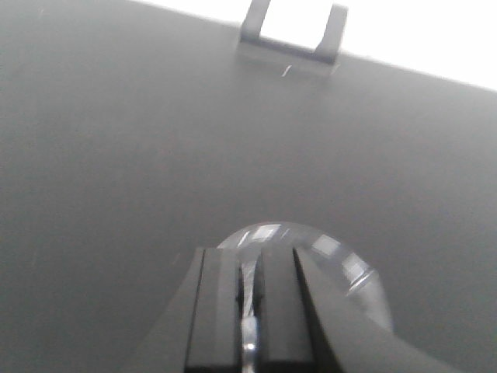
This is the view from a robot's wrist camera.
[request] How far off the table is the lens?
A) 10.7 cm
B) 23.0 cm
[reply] B
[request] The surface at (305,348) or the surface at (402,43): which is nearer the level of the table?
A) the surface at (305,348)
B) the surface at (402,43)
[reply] B
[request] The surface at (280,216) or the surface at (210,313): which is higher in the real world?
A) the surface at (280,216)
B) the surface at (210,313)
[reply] B
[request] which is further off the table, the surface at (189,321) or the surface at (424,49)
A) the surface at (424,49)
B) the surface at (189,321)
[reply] B
